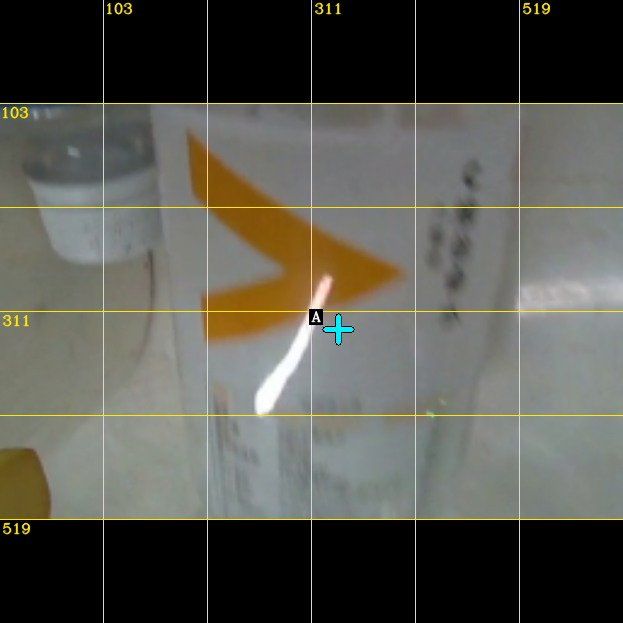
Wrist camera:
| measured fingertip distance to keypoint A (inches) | 1 |
